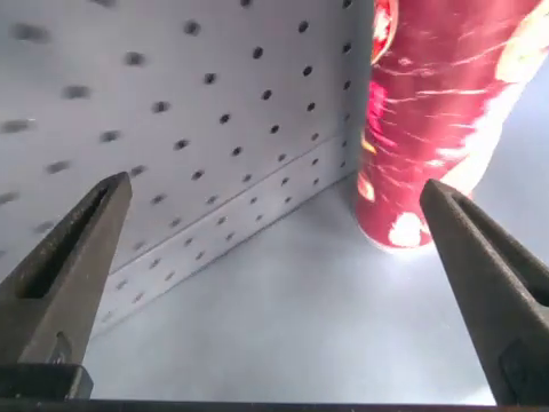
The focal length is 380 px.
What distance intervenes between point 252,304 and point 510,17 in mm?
200

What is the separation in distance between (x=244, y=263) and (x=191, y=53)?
0.511ft

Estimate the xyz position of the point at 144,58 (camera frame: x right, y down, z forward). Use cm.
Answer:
(-4.9, -5.6, 13.9)

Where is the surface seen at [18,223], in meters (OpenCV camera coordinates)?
(-0.113, 0.008, 0.156)

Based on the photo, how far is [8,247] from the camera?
16.2 cm

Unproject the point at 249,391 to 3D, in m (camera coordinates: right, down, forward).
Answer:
(-0.015, 0.112, 0.223)

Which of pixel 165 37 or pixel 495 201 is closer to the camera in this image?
pixel 165 37

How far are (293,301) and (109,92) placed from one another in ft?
0.561

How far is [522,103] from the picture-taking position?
0.318 meters

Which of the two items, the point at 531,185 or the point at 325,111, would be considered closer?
the point at 325,111

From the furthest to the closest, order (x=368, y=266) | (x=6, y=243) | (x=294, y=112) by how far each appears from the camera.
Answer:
(x=368, y=266)
(x=294, y=112)
(x=6, y=243)

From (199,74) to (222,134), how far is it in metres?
0.037

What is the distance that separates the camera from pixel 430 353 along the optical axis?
0.224 m

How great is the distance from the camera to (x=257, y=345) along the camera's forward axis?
9.31 inches

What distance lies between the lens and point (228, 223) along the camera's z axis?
0.247 m

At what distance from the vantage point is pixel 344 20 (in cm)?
18.1

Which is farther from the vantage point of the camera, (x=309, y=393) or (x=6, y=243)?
(x=309, y=393)

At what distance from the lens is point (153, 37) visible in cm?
13.5

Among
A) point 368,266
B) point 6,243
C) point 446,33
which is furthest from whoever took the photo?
point 368,266

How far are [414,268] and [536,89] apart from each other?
200 mm

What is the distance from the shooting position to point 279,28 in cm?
16.4

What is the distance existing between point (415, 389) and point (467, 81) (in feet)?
0.546

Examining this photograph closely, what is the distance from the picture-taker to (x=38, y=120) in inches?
5.17
